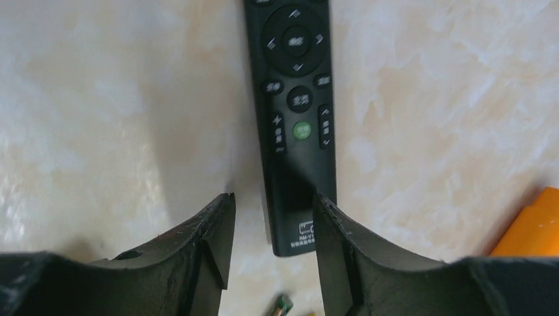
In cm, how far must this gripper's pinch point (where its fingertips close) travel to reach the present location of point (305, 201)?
1.8

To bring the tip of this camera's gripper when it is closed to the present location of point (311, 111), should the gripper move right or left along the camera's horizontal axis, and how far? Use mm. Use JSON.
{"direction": "right", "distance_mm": 19}

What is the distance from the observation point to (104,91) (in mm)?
122

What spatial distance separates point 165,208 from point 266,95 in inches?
3.01

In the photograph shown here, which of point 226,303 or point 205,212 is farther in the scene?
point 226,303

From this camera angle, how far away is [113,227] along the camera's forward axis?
14.0cm

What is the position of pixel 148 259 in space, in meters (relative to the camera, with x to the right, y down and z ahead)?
(-0.031, 0.024, 0.067)

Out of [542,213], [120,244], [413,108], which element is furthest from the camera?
[542,213]

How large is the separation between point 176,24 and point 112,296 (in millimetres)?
112

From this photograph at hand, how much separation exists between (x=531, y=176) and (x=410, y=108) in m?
0.14

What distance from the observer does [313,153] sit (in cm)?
14.2

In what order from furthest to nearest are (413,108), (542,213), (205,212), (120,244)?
(542,213), (413,108), (120,244), (205,212)

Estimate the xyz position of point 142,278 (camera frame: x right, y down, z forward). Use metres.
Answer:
(-0.023, 0.020, 0.048)

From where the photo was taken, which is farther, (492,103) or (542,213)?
(542,213)

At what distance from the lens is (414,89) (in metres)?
0.17

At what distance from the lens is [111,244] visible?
14.3cm

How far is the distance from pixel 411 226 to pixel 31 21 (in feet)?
0.76

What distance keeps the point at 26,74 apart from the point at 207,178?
85mm

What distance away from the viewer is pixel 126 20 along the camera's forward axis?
4.57 inches

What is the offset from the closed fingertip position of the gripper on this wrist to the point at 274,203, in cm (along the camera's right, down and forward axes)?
(0.1, 0.2, -0.1)

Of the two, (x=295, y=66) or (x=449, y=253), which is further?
(x=449, y=253)

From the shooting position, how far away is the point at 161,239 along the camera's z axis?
8.6 centimetres

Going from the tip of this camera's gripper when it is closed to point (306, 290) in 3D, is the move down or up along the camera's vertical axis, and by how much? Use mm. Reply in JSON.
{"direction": "down", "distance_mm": 66}

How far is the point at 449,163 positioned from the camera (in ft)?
0.62

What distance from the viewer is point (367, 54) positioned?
150mm

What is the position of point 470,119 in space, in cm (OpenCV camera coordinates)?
(12.5, -2.6, 18.4)

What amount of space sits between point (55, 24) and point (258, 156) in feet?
0.33
